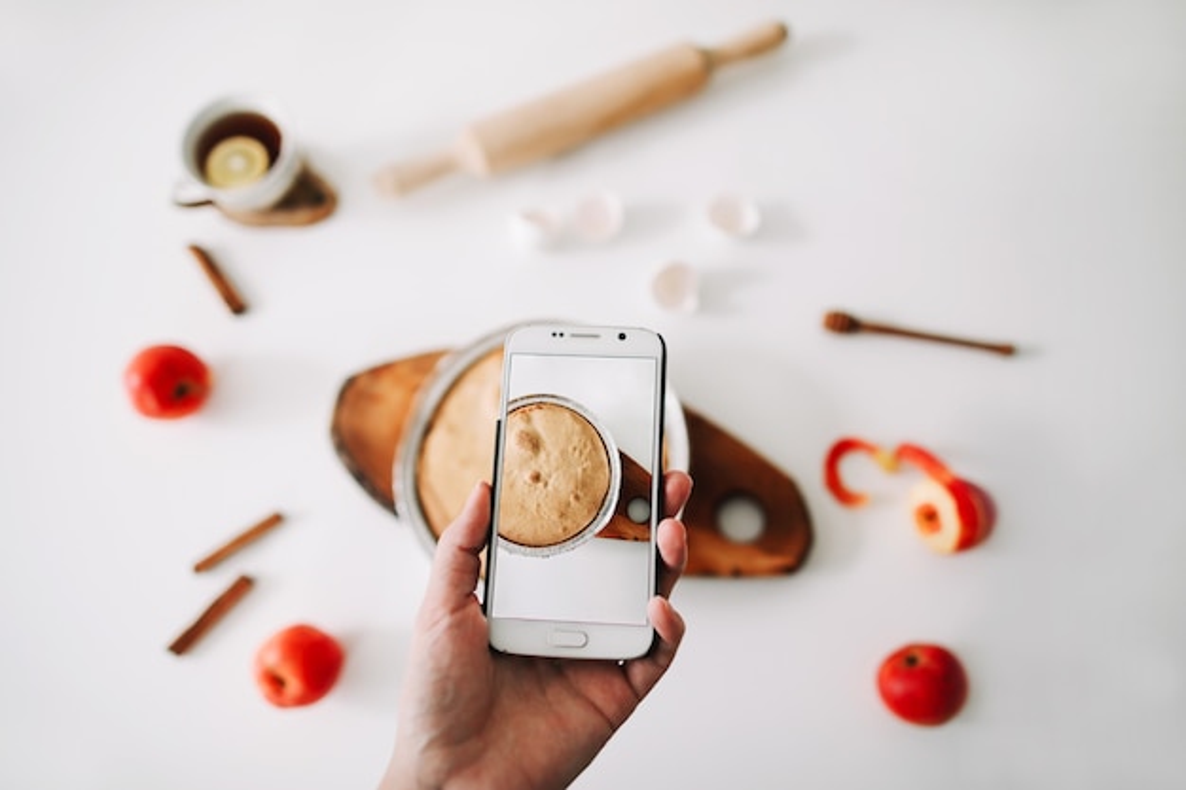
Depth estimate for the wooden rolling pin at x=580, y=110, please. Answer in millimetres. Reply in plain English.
The camera is separated from the wooden rolling pin at x=580, y=110 by 913 millimetres.
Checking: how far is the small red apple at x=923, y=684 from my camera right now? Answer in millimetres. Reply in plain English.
Looking through the camera, the small red apple at x=923, y=684 is about 815 millimetres away.
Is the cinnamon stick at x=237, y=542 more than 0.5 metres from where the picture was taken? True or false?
True.
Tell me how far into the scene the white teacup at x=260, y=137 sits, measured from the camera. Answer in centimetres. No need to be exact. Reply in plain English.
Along the camera's viewing axis, the white teacup at x=260, y=137 is 91 centimetres out.
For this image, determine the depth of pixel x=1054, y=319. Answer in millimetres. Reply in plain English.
From where the picture was taken, pixel x=1054, y=319 is about 909 millimetres away.
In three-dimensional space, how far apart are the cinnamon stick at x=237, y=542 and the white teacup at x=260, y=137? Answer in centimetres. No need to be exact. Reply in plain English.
Measured in 3D, the distance from the cinnamon stick at x=237, y=542 to the white teacup at x=260, y=137 is 32 centimetres.
